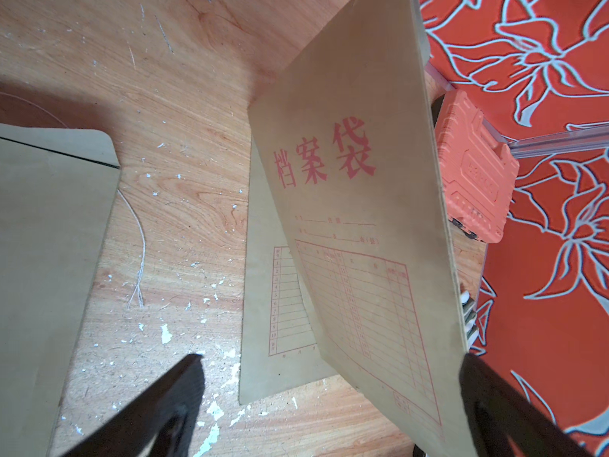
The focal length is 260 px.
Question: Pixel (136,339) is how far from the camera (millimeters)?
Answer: 285 millimeters

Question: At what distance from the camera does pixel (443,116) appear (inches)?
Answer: 16.4 inches

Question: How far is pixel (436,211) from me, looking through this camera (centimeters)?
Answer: 12.6 centimeters

